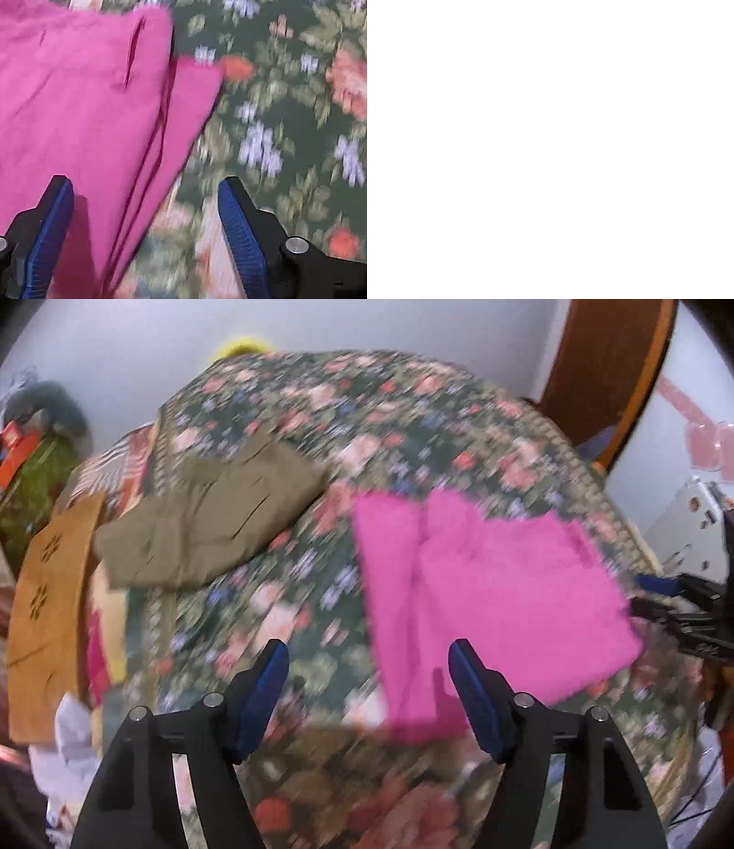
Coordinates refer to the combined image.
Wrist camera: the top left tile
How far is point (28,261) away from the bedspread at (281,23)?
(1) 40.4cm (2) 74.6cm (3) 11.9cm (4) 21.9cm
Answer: (4)
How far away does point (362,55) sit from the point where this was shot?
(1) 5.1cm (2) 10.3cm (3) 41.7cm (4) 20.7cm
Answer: (4)
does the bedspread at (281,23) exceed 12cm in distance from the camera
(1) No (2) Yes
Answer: (2)
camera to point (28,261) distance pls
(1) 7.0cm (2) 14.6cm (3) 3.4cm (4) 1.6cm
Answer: (1)
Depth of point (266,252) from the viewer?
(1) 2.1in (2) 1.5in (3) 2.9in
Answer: (3)
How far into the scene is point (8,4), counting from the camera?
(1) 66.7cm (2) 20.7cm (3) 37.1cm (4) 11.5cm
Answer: (2)
